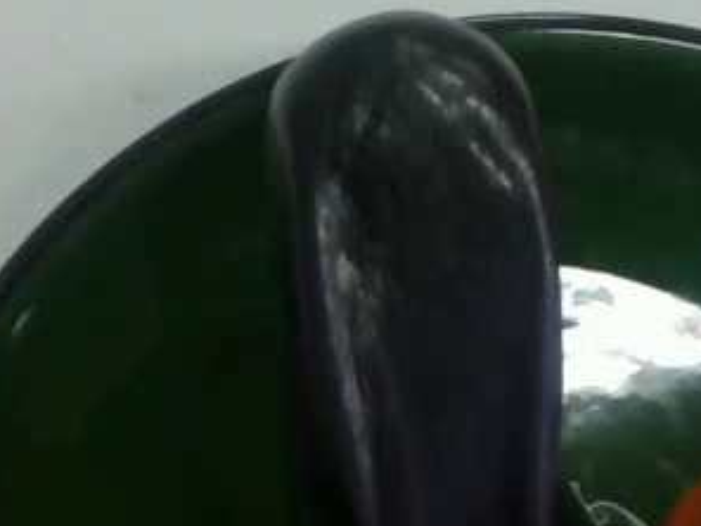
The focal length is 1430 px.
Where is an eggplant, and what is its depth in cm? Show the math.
Position in the image: (427, 370)
Edges: (308, 389), (559, 352)
Apparent size = sqrt((559 - 308)^2 + (389 - 352)^2) = 254 px
Actual size ≈ 2.8 cm
Distance from the camera = focal length * actual size / apparent size = 1430 * 2.8 / 254 = 15.8 cm
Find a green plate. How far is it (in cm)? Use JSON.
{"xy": [81, 444], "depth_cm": 25.2}
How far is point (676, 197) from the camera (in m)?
0.267
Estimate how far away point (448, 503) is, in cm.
15.4
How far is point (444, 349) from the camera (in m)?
0.156
